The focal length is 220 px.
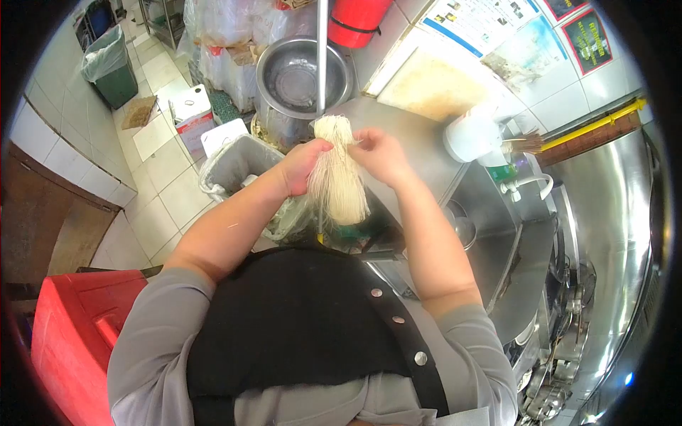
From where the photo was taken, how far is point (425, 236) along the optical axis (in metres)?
0.32

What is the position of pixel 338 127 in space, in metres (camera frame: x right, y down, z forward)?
(0.009, -0.168, 0.383)

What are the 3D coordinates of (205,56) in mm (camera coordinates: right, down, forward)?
(-658, -827, 741)

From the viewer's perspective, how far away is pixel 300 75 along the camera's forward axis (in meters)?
0.64

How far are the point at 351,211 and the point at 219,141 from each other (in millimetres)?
846

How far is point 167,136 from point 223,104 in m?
0.57

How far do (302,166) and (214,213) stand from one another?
15.7 cm

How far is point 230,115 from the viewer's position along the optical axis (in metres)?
0.98

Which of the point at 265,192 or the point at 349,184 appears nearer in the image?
the point at 265,192

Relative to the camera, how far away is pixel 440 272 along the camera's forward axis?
0.30 metres

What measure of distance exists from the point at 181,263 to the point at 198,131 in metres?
1.09

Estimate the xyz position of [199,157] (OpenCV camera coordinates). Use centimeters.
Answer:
(-85.7, -38.6, 116.8)

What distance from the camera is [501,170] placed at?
70.9cm

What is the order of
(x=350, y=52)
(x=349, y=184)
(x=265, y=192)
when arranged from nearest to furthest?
(x=265, y=192) < (x=349, y=184) < (x=350, y=52)

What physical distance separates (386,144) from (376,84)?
13.52 inches

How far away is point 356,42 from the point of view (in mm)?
466

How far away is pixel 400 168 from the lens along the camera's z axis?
327 millimetres

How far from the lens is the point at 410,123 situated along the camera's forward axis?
647 mm

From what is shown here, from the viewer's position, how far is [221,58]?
710mm

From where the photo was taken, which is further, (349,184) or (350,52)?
(350,52)

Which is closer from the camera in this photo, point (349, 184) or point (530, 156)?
point (349, 184)

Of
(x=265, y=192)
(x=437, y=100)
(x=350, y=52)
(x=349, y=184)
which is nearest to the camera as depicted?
(x=265, y=192)

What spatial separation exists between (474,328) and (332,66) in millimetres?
776
